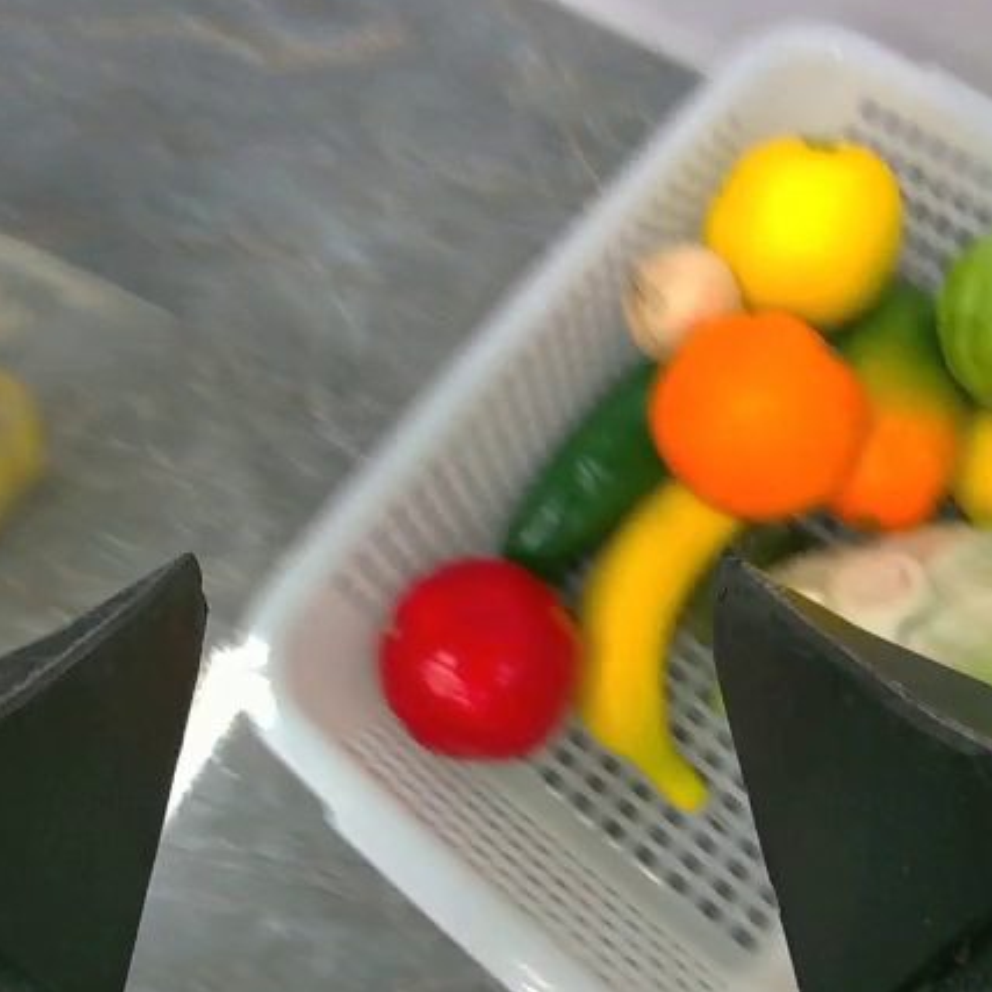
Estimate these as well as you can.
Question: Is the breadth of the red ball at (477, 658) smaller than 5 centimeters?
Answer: no

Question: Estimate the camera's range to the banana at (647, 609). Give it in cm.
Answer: 35.5

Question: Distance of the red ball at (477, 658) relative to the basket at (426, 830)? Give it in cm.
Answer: 5.9

